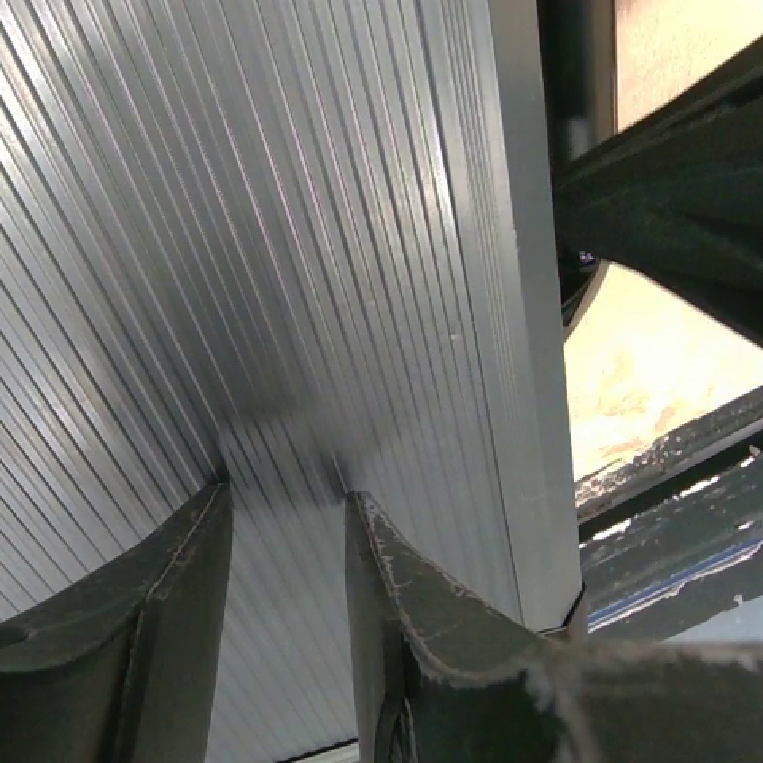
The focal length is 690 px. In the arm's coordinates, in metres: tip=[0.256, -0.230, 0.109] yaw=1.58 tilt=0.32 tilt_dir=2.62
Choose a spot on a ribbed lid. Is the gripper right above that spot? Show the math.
Ribbed lid: pixel (37, 239)
Where the gripper would land: (287, 492)
Offset right in the picture ≈ -0.040 m
Offset up in the picture ≈ 0.059 m
Picture right, in the arm's axes = (cos(yaw), sin(yaw)) = (cos(1.58), sin(1.58)) = (-0.009, 1.000)
Picture up, in the arm's axes = (-sin(yaw), cos(yaw)) = (-1.000, -0.009)
Move = offset right × picture right + offset up × picture up = -0.040 × (-0.009, 1.000) + 0.059 × (-1.000, -0.009) = (-0.059, -0.041) m
New position = tip + move = (0.256, -0.230) + (-0.059, -0.041) = (0.197, -0.271) m
Distance to move = √((-0.059)² + (-0.041)²) = 0.072 m
Lined up (within 0.02 m)? 0.072 ≥ 0.02, so no
